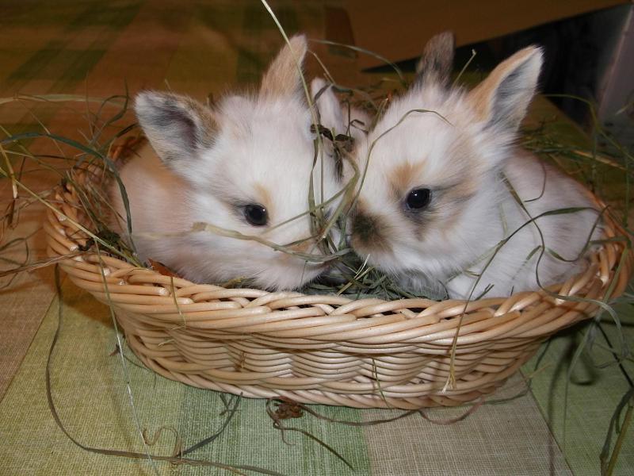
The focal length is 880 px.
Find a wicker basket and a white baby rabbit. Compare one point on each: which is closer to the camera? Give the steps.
Wicker basket: at (326, 330), depth ≈ 33.4 cm
White baby rabbit: at (465, 187), depth ≈ 38.3 cm
Compare the depths: 33.4 < 38.3
Closer to the camera: wicker basket
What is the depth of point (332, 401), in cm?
38.6
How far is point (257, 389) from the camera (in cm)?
38.9
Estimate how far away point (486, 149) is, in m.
0.391
